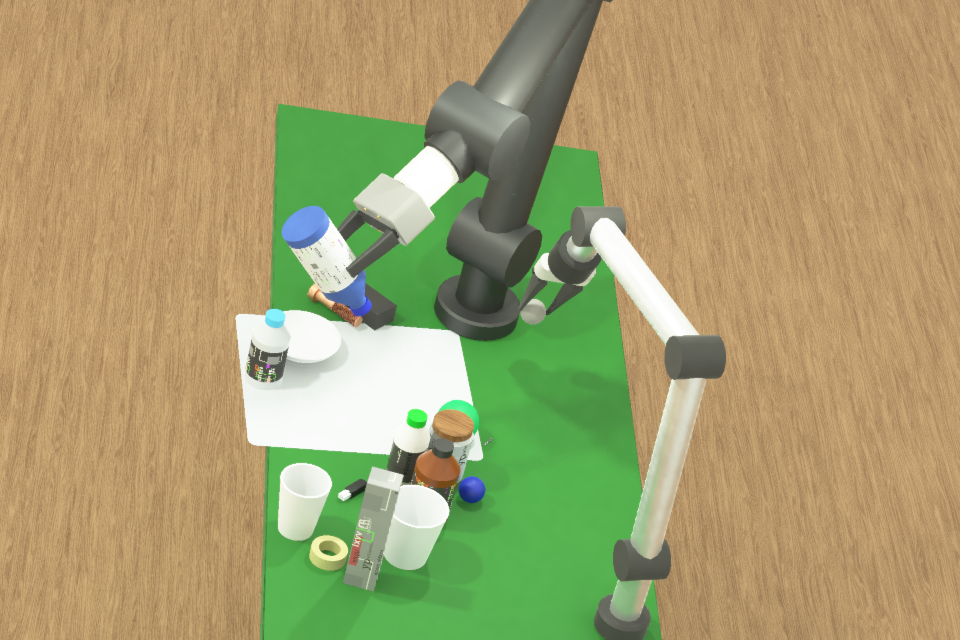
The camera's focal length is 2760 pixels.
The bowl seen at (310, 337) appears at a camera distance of 4.34 meters.
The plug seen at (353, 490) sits 4.06 meters from the camera.
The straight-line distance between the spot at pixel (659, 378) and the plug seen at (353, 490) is 1.85 meters.
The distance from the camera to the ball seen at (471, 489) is 4.08 meters.
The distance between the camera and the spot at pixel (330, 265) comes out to 3.87 meters.
